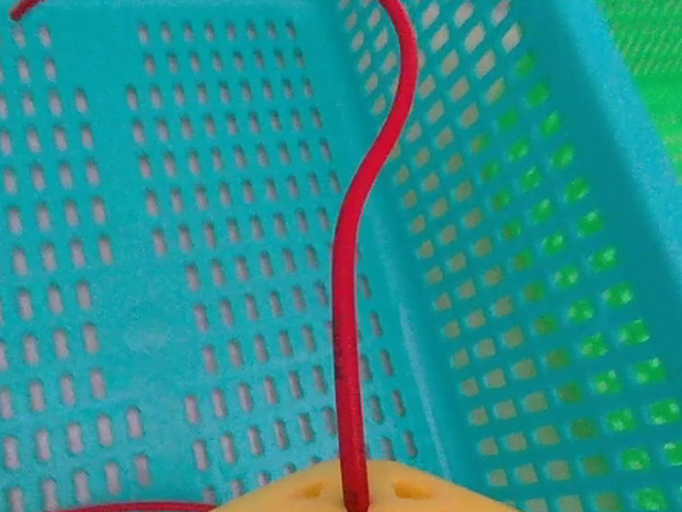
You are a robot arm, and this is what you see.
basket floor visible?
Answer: Yes
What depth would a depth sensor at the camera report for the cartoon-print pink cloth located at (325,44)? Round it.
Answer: Cartoon-print pink cloth not visible
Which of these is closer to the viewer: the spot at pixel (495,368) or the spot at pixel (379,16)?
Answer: The spot at pixel (495,368)
